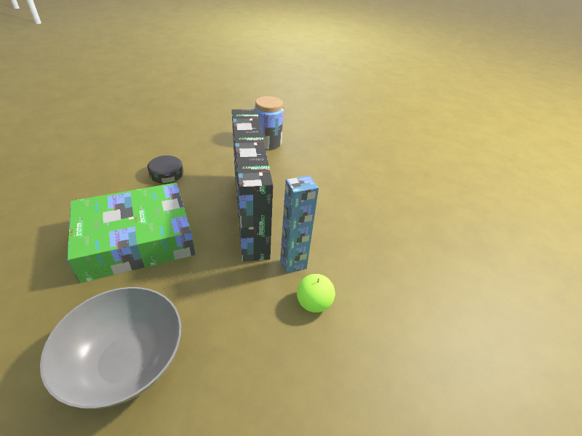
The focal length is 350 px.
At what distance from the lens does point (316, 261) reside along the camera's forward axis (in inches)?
28.41

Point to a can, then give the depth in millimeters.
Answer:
[165,169], 869 millimeters

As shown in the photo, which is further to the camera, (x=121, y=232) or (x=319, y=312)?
(x=121, y=232)

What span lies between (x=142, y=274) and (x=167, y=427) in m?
0.286

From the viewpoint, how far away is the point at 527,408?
530 mm

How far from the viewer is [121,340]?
1.850 feet

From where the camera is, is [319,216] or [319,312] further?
[319,216]

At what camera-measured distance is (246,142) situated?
689 mm

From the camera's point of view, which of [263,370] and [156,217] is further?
[156,217]

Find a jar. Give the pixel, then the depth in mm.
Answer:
(270,120), 971 mm

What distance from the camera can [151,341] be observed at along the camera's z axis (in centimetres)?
56.5

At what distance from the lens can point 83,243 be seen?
0.632 metres

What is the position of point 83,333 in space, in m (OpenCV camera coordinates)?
(-0.324, 0.181, 0.545)

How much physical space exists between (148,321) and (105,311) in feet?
0.223

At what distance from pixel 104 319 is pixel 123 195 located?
27.9 cm

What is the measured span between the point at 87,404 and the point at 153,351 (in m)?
0.111

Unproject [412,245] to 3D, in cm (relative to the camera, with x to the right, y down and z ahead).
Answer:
(27.1, 6.1, 77.7)

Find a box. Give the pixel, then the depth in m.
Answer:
[252, 185], 0.586 m

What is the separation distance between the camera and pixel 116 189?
85.5 cm

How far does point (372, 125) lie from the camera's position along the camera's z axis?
1.203 m
